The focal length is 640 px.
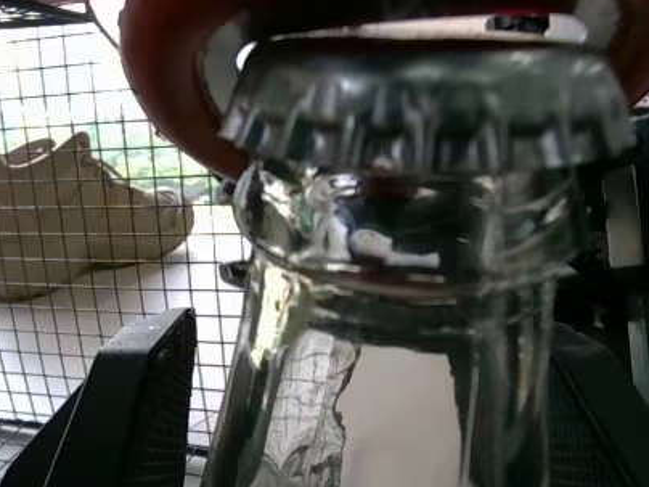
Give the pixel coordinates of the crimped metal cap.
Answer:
(428, 113)

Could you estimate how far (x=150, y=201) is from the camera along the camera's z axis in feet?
2.022

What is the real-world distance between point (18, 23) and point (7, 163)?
0.269m

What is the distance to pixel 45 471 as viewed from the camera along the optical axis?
0.062m

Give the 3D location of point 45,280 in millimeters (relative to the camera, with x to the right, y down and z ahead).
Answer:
(-239, 31, 524)

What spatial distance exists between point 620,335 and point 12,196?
47.4cm

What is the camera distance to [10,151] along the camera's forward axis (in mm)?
511

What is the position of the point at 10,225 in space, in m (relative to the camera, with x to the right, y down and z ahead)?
(-0.255, -0.015, 0.495)

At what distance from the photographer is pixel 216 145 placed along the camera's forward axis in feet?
0.250

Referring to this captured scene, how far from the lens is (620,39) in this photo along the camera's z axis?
0.067 meters

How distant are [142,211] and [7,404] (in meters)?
0.295

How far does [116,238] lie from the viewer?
0.583 m

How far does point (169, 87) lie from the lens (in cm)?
6.8

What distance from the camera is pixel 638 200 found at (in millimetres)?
132
